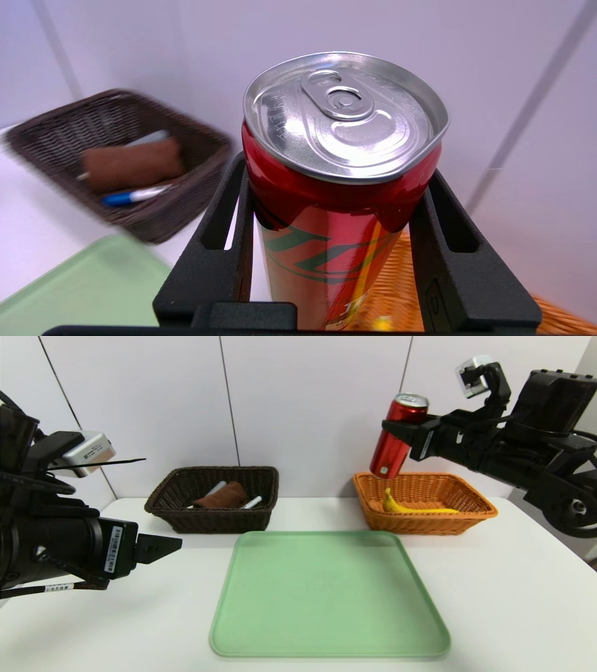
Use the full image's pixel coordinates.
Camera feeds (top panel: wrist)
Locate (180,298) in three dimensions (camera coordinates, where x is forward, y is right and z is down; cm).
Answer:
(7.1, -2.8, 3.0)

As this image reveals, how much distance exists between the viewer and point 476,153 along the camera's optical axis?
26.5 centimetres

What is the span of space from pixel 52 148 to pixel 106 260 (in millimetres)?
227

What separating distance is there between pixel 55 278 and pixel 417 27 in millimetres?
488

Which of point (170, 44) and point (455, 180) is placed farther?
point (170, 44)

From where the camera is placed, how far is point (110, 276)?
37.9 centimetres

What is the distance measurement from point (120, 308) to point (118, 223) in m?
0.104

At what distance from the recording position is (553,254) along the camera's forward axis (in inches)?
10.73

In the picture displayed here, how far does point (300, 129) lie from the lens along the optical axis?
91 mm

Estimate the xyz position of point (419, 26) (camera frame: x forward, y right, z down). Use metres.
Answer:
(0.244, 0.096, -0.117)

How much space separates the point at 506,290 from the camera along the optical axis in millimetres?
72

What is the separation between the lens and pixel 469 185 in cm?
28.3

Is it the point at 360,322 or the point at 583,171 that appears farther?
the point at 360,322

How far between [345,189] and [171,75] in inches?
18.46

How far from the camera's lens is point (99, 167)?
43.5 centimetres

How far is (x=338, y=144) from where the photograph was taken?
0.087 meters

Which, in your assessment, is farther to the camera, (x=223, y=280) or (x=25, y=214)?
(x=25, y=214)
